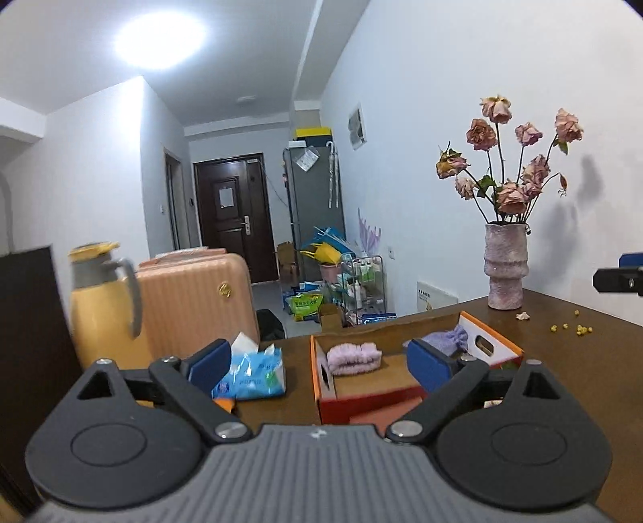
If you measured from the camera, how much farther would pixel <156, 213> be than pixel <364, 259>? Use m. Number only.

0.51

Can you tell how far pixel <543, 274> is from the camera? Use m. Number only.

0.78

Any idea how far pixel <153, 59> is from pixel <105, 238>? Use m. Number only.

1.75

